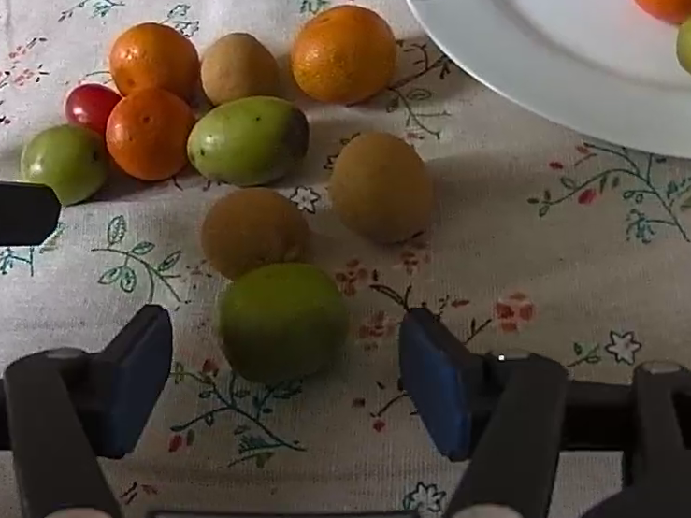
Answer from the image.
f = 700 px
If depth keying removed only the more distant of the red tomato located at <91, 101> and the green fruit located at <282, 321>, would the green fruit located at <282, 321> disappear from the picture?
A: no
B: yes
A

Suppose someone insists the red tomato located at <91, 101> is not closer to the camera than the green fruit located at <282, 321>. Are they right or wrong?
A: right
B: wrong
A

Using column numbers that increase to the right, is the column of the red tomato located at <91, 101> the bigger number compared with the green fruit located at <282, 321>?
A: yes
B: no
B

If a text caption were centered exactly between the red tomato located at <91, 101> and the green fruit located at <282, 321>, on which side of the caption would the green fruit located at <282, 321> be: left or right?
A: left
B: right
B

